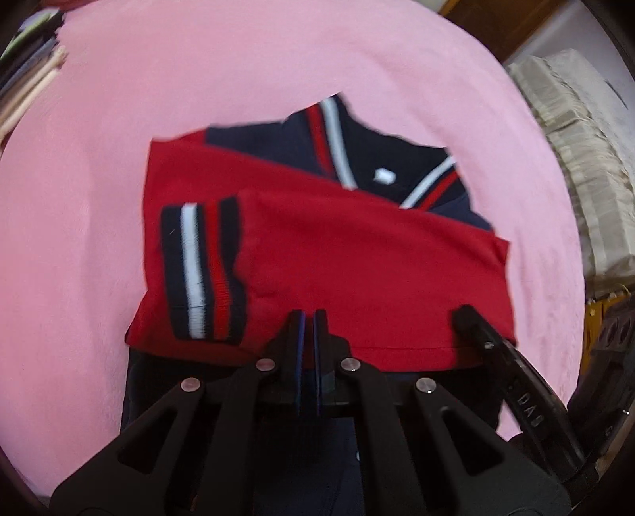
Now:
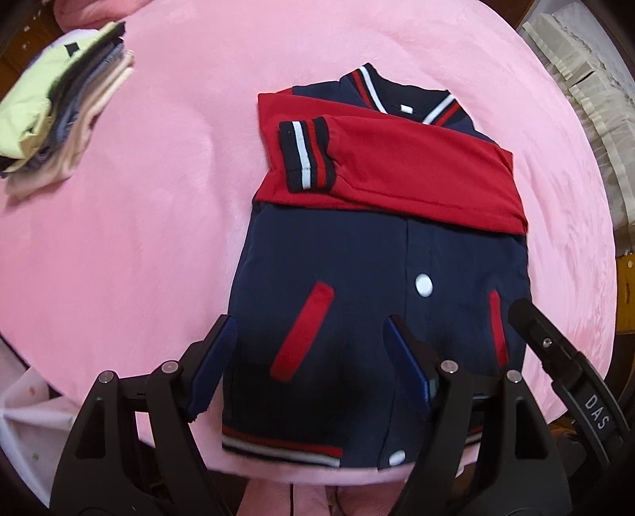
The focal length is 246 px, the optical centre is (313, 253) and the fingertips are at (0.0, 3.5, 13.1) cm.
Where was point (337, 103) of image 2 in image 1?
[272, 164]
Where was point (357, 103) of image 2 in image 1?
[306, 165]
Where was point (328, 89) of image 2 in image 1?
[263, 136]
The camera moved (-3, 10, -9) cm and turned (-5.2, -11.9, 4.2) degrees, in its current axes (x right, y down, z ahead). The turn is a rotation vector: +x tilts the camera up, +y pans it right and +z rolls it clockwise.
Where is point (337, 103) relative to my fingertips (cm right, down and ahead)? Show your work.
Match in image 1: (272, 164)
Lens distortion: too large to triangulate
Estimated depth ≈ 22.6 cm
Right of the camera ≈ 2.6 cm
Down from the camera ≈ -16.0 cm
From the fingertips = (right, down, depth) − fingertips = (2.6, -16.0, 22.6) − (0.0, 3.5, 13.1) = (2.6, -19.5, 9.5) cm
Between the fingers? no
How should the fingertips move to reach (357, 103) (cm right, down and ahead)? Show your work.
Match in image 1: (306, 165)
Lens distortion: too large to triangulate
Estimated depth ≈ 23.4 cm
Right of the camera ≈ 5.0 cm
Down from the camera ≈ -16.8 cm
From the fingertips = (right, down, depth) − fingertips = (5.0, -16.8, 23.4) − (0.0, 3.5, 13.1) = (5.0, -20.3, 10.3) cm
Between the fingers? no
